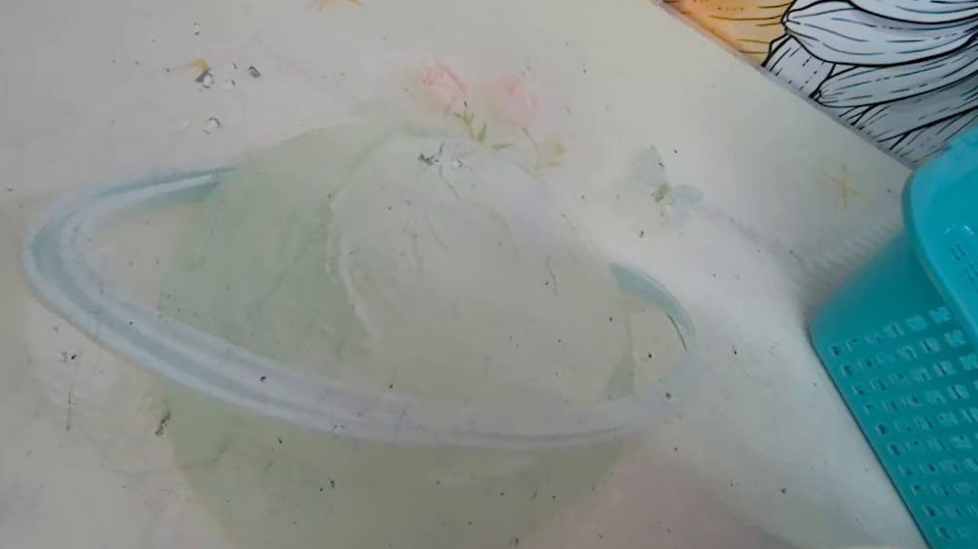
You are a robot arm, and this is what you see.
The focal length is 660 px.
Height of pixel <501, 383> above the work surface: 0.0 centimeters.
